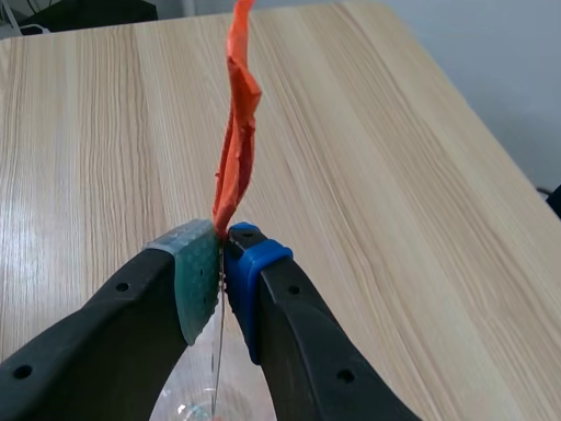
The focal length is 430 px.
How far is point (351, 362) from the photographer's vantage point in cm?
6.8

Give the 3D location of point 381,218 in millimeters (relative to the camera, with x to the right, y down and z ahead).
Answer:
(105, 9, 453)

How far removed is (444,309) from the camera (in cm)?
39.4

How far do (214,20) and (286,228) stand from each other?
39.7 centimetres

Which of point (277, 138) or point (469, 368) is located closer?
point (469, 368)

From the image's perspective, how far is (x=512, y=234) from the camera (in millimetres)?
450

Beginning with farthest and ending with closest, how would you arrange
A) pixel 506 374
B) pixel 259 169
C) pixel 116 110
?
pixel 116 110
pixel 259 169
pixel 506 374

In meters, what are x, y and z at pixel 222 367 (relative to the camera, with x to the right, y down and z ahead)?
(-0.048, 0.130, 0.348)

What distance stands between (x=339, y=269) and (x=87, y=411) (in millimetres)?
357

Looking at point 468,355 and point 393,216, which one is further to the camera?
point 393,216

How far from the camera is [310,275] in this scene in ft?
1.334

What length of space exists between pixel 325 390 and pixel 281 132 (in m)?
0.474

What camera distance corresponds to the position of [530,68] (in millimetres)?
827

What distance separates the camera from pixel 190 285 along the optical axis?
107 mm

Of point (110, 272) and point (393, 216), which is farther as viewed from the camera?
point (393, 216)

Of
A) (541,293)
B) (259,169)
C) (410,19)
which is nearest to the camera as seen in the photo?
(541,293)

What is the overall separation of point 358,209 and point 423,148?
0.425 ft

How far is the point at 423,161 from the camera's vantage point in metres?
0.506

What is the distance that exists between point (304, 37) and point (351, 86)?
12.4 centimetres

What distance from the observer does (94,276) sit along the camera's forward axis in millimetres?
390

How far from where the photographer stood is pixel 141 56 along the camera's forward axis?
596mm

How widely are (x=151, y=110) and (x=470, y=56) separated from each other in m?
0.671

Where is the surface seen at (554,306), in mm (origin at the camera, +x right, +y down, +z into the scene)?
(255, 89, 402)
